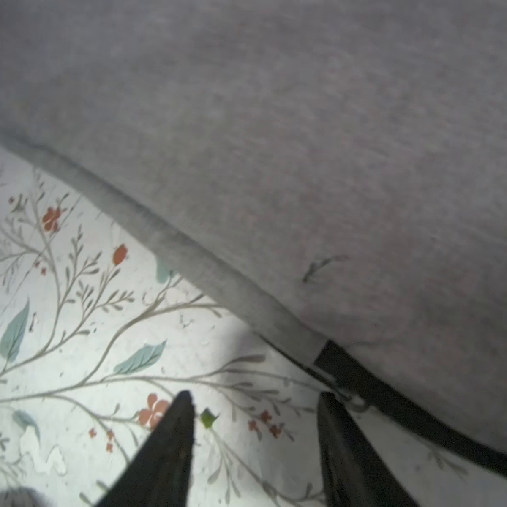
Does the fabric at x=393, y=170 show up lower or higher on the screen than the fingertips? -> Higher
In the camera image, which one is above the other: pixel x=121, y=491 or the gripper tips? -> The gripper tips
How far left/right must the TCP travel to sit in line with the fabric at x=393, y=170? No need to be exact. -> Right by 4 cm
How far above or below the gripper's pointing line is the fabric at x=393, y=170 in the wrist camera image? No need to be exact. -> Up by 7 cm
